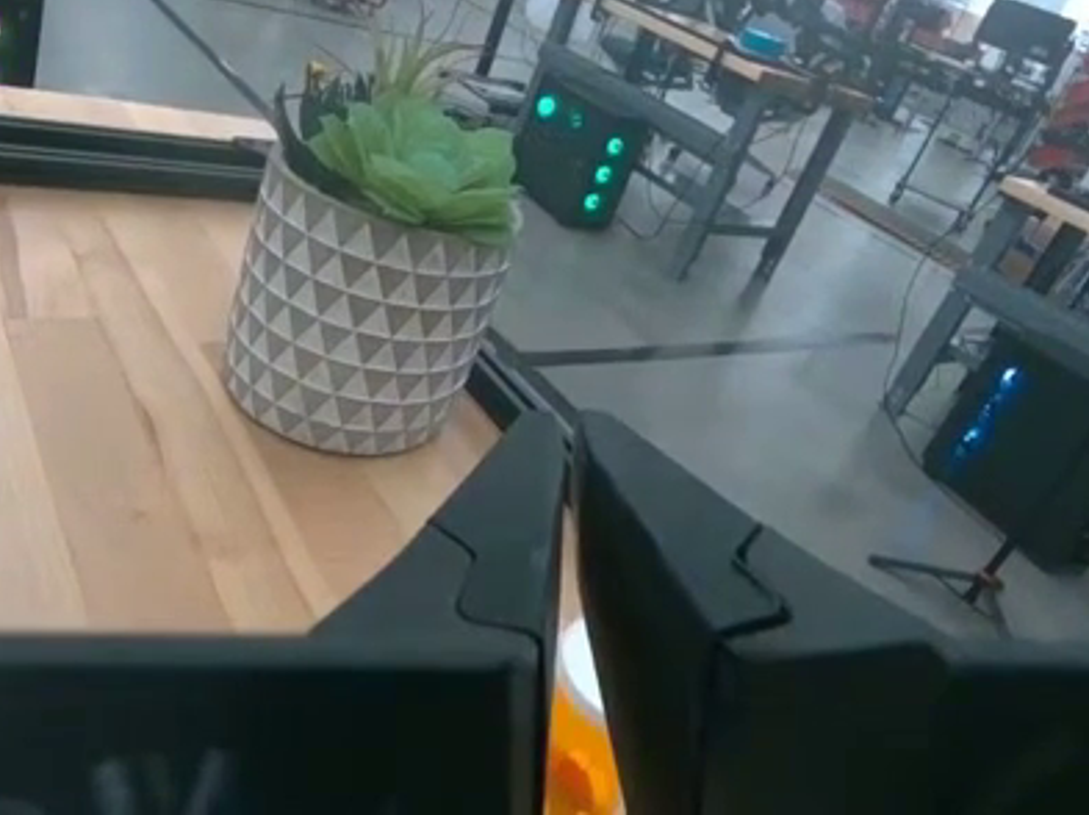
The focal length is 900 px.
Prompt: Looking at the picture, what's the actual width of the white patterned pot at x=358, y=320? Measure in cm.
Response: Close to 12.1 cm.

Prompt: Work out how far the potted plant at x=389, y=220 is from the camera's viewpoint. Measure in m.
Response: 0.400 m.

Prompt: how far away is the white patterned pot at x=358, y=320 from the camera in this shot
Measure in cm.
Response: I'd say 41.5 cm.

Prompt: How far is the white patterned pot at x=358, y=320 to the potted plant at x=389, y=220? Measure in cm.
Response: Just about 4.9 cm.

